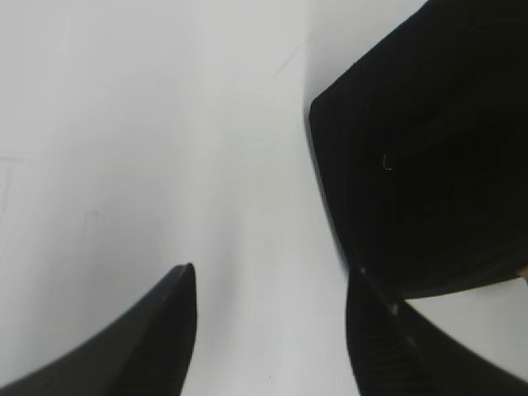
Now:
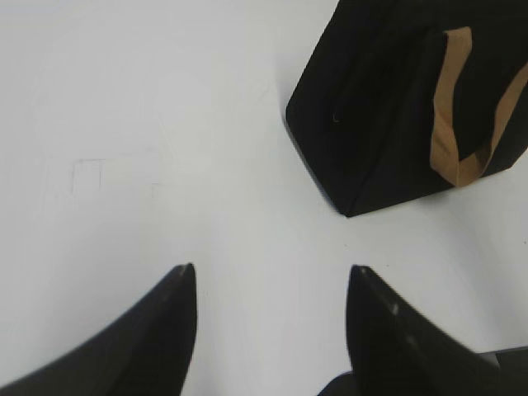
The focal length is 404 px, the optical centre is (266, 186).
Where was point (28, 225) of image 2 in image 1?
out of view
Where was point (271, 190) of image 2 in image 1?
[232, 222]
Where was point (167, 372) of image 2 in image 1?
on the gripper
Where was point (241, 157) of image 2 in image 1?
[193, 157]
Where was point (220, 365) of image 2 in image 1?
out of view
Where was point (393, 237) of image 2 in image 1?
hidden
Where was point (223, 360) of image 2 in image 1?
out of view
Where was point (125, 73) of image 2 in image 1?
out of view
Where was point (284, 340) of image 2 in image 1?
out of view
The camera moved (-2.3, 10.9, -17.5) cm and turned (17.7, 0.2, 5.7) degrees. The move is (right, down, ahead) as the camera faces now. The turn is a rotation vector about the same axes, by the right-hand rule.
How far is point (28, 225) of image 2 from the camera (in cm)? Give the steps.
In image 1: out of view, so can't triangulate
Depth by eye: about 37.9 cm
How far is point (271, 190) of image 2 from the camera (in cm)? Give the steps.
In image 1: (232, 222)
Lens distortion: small
Without the rotation = (232, 222) rotated by (-17.7, -0.2, -5.7) degrees = (238, 359)
Disparity in y = 359 - 190 = 169 px
Pixels from centre = 359 - 186 = 173 px
Depth = (focal length * move down - pixels from centre * move ahead) / disparity = (404 * 10.9 - 173 * (-17.5)) / 169 = (4403.6 - (-3027.5)) / 169 = 7431.1 / 169 = 44.0 cm
